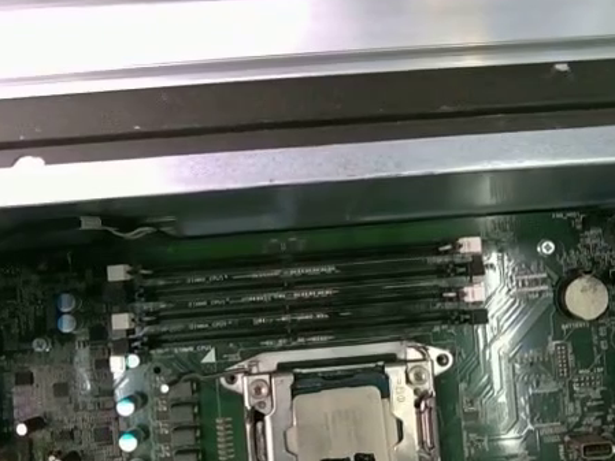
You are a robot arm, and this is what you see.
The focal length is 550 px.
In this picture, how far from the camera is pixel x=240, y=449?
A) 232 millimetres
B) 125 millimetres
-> A) 232 millimetres
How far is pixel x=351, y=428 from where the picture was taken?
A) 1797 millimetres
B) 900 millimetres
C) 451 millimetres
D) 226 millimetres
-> D) 226 millimetres
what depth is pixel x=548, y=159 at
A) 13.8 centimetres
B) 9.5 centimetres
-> B) 9.5 centimetres
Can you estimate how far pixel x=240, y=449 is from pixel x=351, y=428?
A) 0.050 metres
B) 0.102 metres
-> A) 0.050 metres
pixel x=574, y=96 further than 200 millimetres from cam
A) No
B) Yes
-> A) No
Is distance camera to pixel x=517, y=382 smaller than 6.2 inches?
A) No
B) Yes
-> A) No
